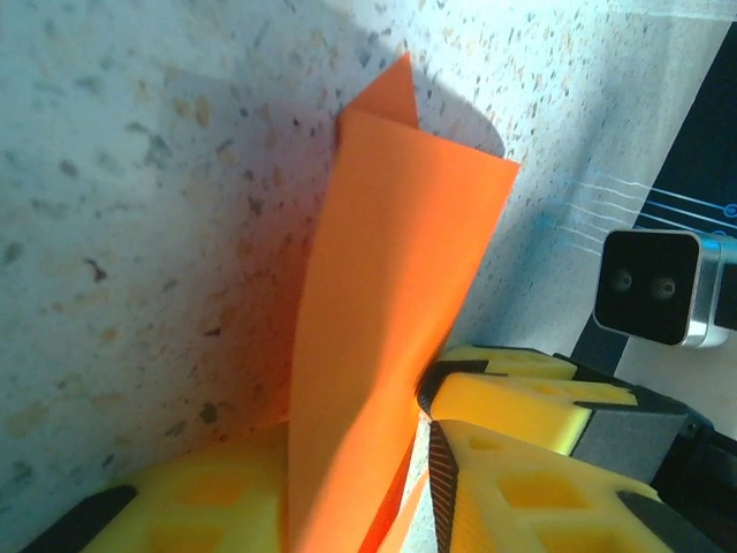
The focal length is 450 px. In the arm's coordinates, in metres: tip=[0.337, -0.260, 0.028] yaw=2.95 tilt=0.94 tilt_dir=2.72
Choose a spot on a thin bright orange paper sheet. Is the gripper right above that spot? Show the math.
Thin bright orange paper sheet: at (416, 201)
Where the gripper would land: (342, 418)
Gap right in the picture ≈ 0.037 m
Gap up in the picture ≈ 0.035 m
Picture right, in the arm's axes = (cos(yaw), sin(yaw)) = (cos(2.95), sin(2.95)) = (-0.982, 0.190)
Picture up, in the arm's axes = (-sin(yaw), cos(yaw)) = (-0.190, -0.982)
Move = gap right × picture right + gap up × picture up = 0.037 × (-0.982, 0.190) + 0.035 × (-0.190, -0.982) = (-0.043, -0.027) m
Target = tip + move = (0.337, -0.260) + (-0.043, -0.027) = (0.294, -0.287) m
Distance to move = √((-0.043)² + (-0.027)²) = 0.051 m
Lined up (within 0.02 m)? 0.051 ≥ 0.02, so no
